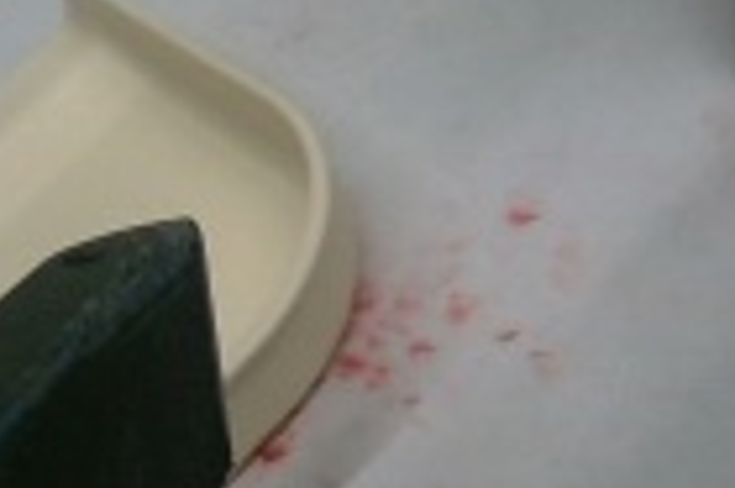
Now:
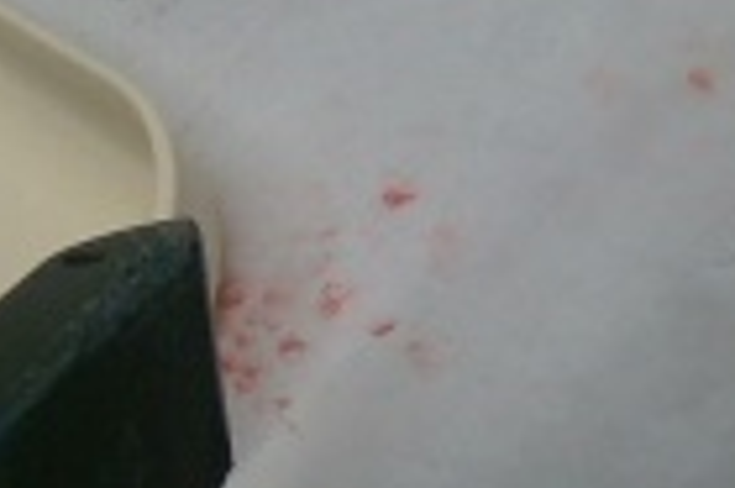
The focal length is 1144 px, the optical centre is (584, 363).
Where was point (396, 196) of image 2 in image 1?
[521, 216]
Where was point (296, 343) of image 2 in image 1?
[425, 346]
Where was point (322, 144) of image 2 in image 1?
[452, 165]
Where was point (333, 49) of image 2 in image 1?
[463, 79]
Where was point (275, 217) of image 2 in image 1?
[407, 230]
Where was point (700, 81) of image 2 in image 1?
out of view
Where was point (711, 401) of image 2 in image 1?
out of view
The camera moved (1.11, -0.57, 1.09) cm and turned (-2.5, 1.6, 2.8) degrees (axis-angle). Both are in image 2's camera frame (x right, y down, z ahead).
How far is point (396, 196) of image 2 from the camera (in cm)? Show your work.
In image 1: (521, 216)
Lens distortion: small
Without the rotation = (521, 216) rotated by (2.5, -1.6, -2.8) degrees = (480, 169)
Parallax in x = 480 − 396 = 84 px
Pixels from centre = 480 − 584 = -104 px
Depth = (focal length × move right − pixels from centre × move ahead) / parallax = (1144 × 1.11 − (-104) × 1.09) / 84 = (1269.84 − (-113.36)) / 84 = 1383.2 / 84 = 16.5 cm
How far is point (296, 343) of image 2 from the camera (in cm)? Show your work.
In image 1: (425, 346)
Lens distortion: small
Without the rotation = (425, 346) rotated by (2.5, -1.6, -2.8) degrees = (390, 304)
Parallax in x = 390 − 296 = 94 px
Pixels from centre = 390 − 584 = -194 px
Depth = (focal length × move right − pixels from centre × move ahead) / parallax = (1144 × 1.11 − (-194) × 1.09) / 94 = (1269.84 − (-211.46)) / 94 = 1481.3 / 94 = 15.8 cm
